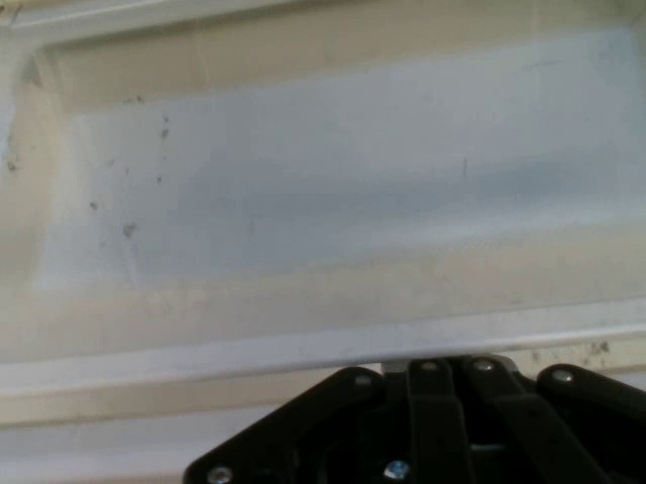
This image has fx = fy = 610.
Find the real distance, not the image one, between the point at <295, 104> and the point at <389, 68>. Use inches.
2.2 inches.

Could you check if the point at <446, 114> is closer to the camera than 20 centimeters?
No.

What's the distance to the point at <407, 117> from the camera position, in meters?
0.323 meters.

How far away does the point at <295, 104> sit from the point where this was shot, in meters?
0.337 meters.

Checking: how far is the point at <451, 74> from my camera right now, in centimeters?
32.5 centimeters.

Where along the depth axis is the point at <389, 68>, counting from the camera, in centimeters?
33.3 centimeters.

